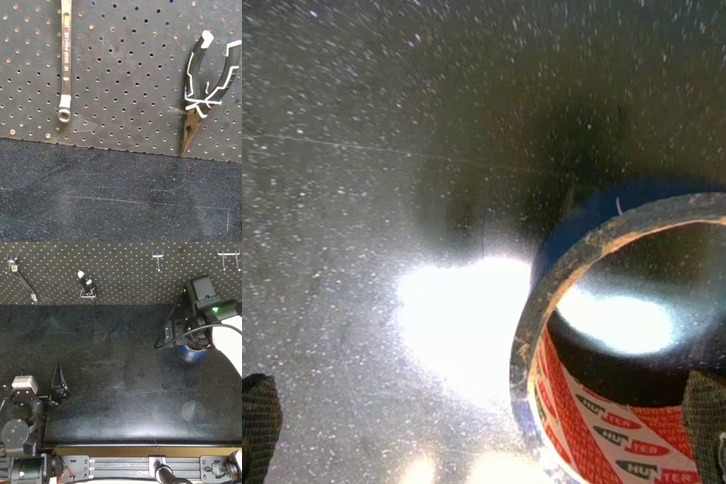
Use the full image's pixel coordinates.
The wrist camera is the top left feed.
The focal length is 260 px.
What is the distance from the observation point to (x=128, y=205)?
0.294 meters

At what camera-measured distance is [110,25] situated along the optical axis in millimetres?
308

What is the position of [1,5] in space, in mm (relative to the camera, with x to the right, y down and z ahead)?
(-141, -137, 296)

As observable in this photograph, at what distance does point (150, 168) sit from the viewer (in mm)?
356

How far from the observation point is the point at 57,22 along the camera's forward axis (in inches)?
12.01

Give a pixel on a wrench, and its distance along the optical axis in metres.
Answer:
[66,50], 0.310 metres

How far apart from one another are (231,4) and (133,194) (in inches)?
9.92

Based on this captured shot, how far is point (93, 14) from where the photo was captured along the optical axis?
11.89 inches

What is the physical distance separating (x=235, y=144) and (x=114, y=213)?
0.687ft

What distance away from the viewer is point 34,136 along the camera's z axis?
1.227 feet

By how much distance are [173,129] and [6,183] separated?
232 mm

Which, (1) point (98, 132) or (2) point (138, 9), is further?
(1) point (98, 132)

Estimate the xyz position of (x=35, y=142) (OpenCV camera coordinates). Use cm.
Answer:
(-12.7, 3.2, 37.6)

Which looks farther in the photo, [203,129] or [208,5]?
[203,129]

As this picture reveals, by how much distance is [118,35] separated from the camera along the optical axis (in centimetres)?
31.2

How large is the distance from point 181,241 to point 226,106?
18.9cm

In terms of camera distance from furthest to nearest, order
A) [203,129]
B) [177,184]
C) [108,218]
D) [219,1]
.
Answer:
1. [203,129]
2. [177,184]
3. [219,1]
4. [108,218]

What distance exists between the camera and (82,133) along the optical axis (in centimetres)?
37.2
